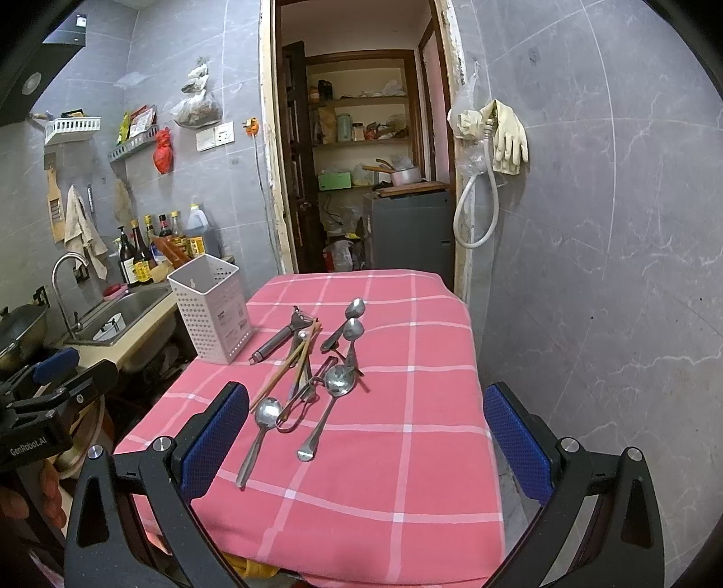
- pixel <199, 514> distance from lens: 182 mm
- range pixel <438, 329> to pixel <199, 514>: 430 mm
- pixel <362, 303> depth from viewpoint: 562 mm
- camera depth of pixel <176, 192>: 909 mm
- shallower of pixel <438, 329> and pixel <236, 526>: pixel <236, 526>
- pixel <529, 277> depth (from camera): 767 mm
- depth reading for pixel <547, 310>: 678 mm
